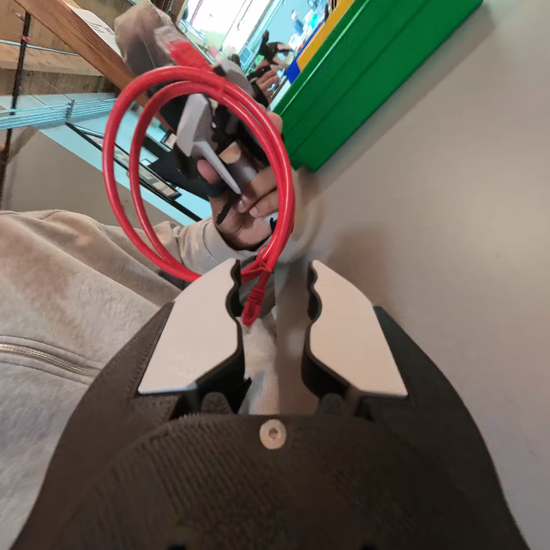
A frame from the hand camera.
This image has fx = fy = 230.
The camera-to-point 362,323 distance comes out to 8.6 cm.
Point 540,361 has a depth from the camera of 9.3 cm.
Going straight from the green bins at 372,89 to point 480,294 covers 33.7 cm.
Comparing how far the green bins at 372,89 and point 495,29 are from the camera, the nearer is point 495,29.
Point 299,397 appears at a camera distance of 17.6 cm.
